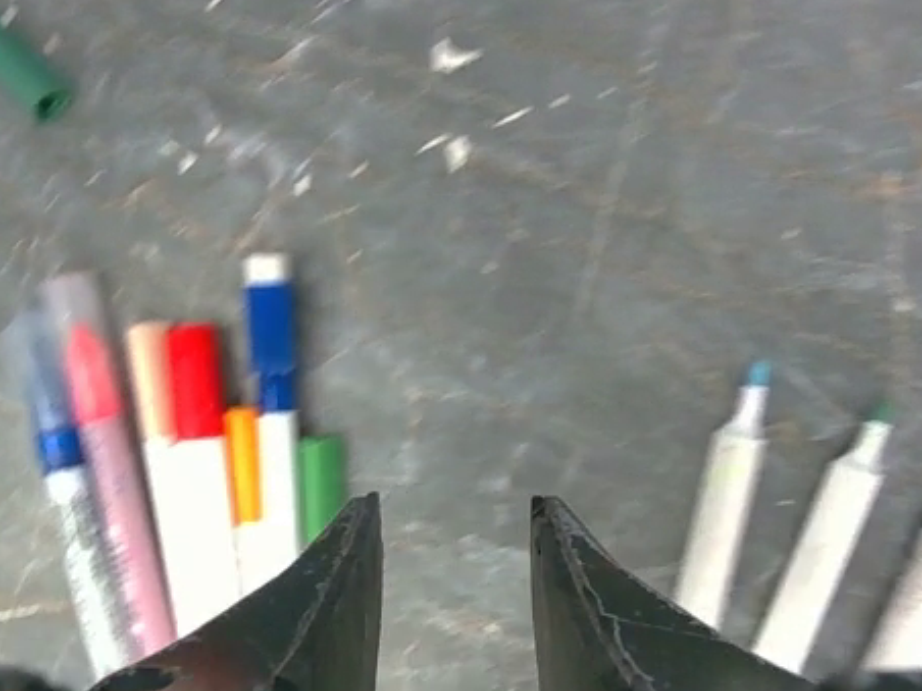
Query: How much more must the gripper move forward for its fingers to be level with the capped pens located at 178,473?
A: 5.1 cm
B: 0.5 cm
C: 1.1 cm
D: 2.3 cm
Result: A
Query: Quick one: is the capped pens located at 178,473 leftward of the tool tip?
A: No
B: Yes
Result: B
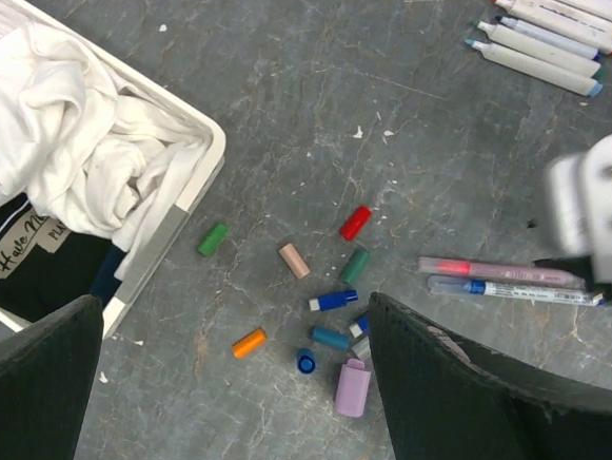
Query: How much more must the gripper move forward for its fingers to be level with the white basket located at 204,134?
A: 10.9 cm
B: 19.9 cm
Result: B
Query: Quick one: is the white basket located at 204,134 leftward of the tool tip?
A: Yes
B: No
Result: A
